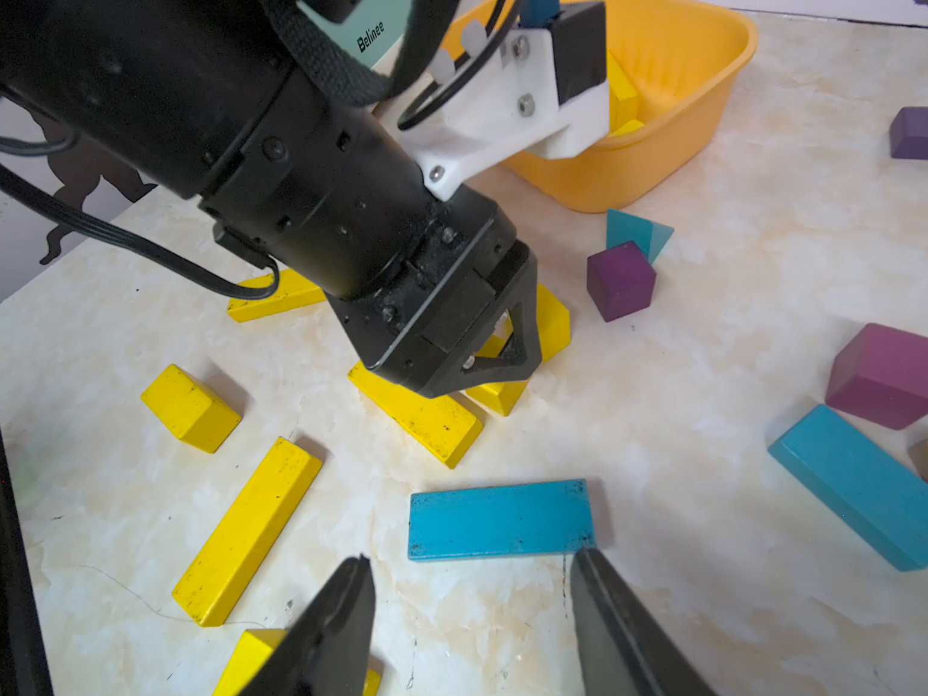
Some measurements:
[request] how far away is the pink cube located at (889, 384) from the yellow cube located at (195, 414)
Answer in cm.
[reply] Approx. 36.6 centimeters.
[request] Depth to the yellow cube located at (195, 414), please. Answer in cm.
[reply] Approx. 25.7 centimeters.
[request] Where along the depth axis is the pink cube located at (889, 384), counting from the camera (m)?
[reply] Approx. 0.174 meters.
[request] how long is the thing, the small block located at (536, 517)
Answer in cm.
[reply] Approx. 8.9 centimeters.
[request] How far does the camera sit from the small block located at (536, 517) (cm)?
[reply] Approx. 19.4 centimeters.
